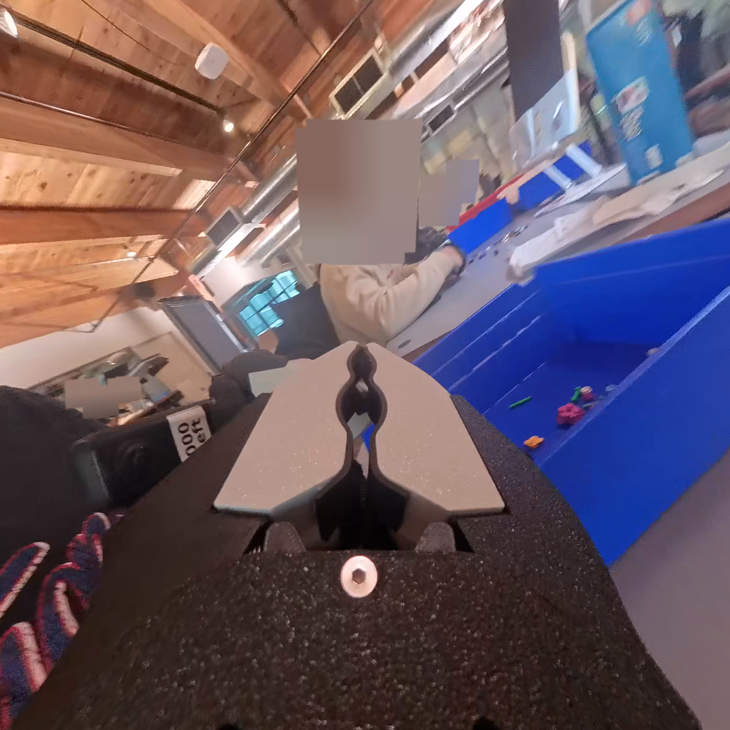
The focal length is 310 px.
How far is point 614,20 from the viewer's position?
1.382 feet

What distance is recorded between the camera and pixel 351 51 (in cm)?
394.6

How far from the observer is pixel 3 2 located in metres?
1.856

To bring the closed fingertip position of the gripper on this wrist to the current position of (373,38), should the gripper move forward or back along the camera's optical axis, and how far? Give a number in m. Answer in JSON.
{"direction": "forward", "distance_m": 3.463}

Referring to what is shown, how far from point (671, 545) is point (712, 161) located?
0.584m

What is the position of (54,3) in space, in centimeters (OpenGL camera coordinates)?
(-201.9, 234.5, -199.0)

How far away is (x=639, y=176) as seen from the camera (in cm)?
49.4

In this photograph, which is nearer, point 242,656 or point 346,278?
point 242,656

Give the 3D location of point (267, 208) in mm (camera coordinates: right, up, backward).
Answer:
(-1512, 2432, -4750)

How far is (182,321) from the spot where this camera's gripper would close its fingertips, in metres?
0.881

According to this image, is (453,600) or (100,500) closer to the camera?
(453,600)

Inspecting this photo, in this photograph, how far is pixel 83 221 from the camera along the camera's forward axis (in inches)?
141.17

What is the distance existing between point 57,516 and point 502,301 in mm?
451

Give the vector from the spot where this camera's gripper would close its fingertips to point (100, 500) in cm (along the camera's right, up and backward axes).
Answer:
(-13.9, -8.0, -1.8)

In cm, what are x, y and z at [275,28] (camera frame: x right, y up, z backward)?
(-91.8, 345.2, -314.0)

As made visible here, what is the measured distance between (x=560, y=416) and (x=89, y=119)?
4.289m

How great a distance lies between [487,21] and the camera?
464.5cm

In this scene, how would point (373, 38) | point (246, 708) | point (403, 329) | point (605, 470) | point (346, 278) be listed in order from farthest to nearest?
point (373, 38)
point (346, 278)
point (403, 329)
point (605, 470)
point (246, 708)

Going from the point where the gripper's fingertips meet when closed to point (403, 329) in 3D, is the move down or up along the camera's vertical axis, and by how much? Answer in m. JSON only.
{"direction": "up", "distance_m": 0.085}

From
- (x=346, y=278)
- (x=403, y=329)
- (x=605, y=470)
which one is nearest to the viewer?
(x=605, y=470)

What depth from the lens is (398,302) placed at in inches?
31.40

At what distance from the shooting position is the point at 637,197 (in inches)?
19.58

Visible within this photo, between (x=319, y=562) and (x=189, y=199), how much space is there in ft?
19.591

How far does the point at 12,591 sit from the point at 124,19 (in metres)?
3.780

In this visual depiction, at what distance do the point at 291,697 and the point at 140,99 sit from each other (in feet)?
14.488

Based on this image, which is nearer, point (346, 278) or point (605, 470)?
point (605, 470)

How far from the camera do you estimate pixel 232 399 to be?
214 millimetres
